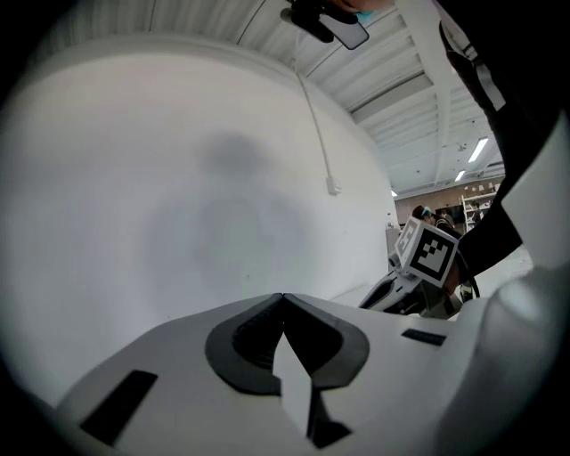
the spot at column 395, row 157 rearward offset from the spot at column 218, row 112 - 1899 mm
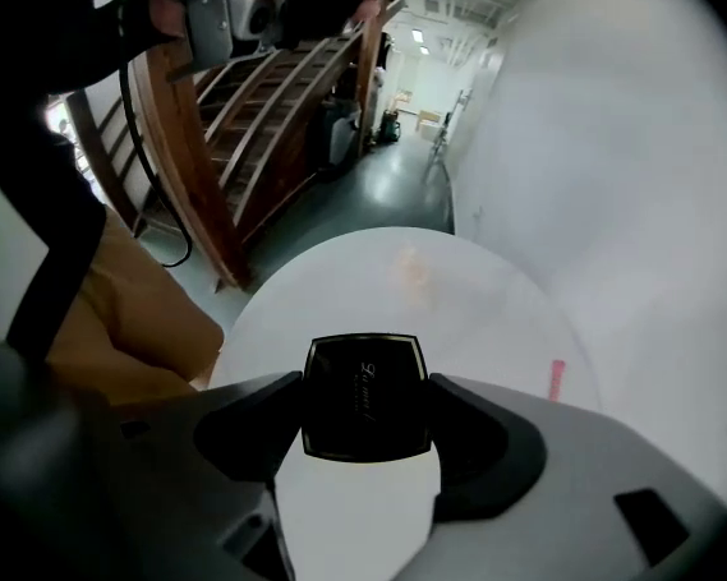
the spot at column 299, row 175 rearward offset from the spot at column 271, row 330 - 1195 mm
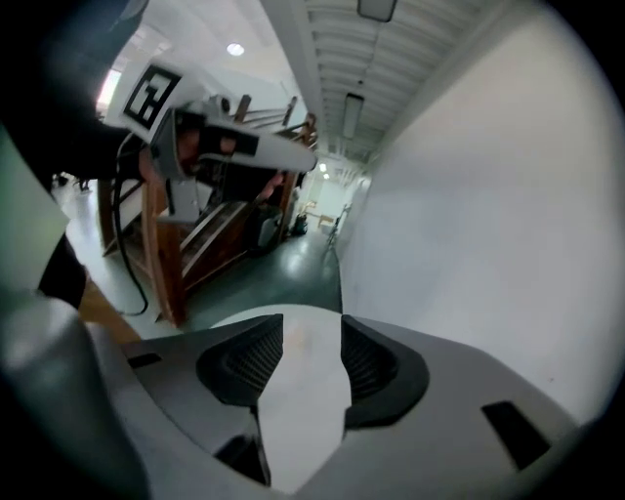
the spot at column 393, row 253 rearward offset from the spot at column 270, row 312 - 527 mm
